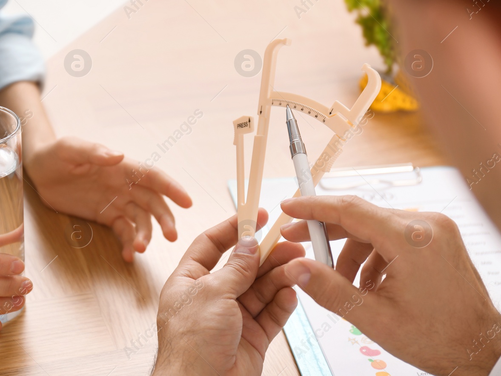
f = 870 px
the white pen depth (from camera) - 591mm
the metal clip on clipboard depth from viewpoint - 766mm
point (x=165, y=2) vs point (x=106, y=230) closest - Point (x=106, y=230)
